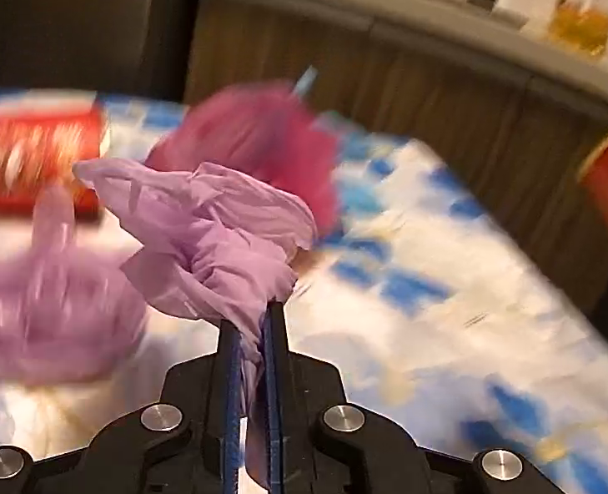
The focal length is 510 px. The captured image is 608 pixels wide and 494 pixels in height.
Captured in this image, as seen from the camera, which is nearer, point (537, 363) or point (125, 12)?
point (537, 363)

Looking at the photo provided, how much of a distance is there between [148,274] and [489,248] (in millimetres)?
330

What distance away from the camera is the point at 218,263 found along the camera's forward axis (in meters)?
0.120

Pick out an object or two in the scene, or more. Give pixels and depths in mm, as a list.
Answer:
- pink bag [268,141]: 253 mm
- crumpled purple plastic bag [213,249]: 123 mm

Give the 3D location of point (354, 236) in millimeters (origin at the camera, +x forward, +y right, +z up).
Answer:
(366, 36, 7)

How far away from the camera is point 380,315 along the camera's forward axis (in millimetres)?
275

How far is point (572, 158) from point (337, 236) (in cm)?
67.0

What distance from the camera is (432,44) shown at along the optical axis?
78.6 centimetres

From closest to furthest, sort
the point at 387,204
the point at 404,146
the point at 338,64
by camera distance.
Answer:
the point at 387,204 < the point at 404,146 < the point at 338,64

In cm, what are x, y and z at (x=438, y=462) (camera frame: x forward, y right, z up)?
(7.9, 2.3, -3.7)

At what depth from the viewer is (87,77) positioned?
2.671 ft

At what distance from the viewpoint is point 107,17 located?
2.461 feet

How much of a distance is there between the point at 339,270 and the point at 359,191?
0.507 ft

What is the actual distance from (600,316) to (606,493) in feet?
0.617

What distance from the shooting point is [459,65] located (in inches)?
31.20

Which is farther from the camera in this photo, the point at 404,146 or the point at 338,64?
the point at 338,64

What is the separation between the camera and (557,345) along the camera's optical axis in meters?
0.303

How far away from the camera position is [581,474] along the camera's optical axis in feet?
0.707
